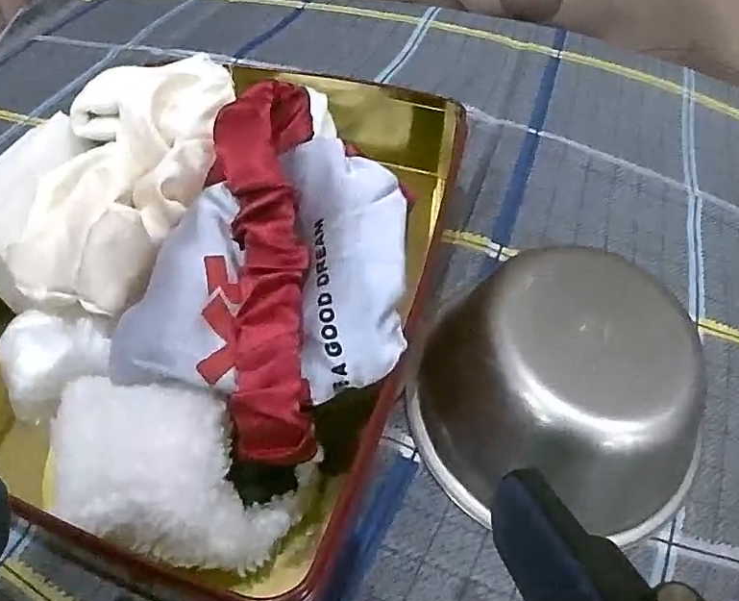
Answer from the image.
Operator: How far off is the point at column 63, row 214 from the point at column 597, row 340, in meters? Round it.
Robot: Looks like 0.18m.
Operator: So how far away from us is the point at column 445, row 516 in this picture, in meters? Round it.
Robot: 0.19m from the camera.
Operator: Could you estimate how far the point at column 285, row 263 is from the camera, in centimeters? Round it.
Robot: 16cm.
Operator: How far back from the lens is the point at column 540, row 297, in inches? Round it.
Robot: It's roughly 8in from the lens.
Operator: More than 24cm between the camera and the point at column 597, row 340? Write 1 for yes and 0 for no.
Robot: 0
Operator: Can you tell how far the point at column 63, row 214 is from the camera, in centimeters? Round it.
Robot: Estimated at 18cm.
